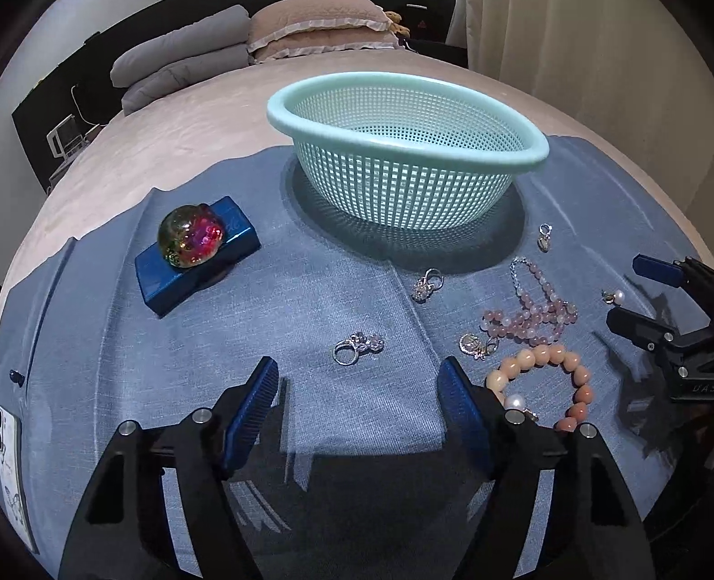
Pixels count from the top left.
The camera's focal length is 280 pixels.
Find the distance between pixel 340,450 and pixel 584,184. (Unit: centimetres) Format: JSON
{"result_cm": 37.5}
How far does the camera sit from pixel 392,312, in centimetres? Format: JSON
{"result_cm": 15.2}
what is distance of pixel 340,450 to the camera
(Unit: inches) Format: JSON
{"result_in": 4.3}
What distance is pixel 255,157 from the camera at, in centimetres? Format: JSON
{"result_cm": 23.6}
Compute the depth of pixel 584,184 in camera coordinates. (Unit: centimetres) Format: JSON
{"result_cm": 24.0}
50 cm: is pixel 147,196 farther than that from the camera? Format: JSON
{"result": false}
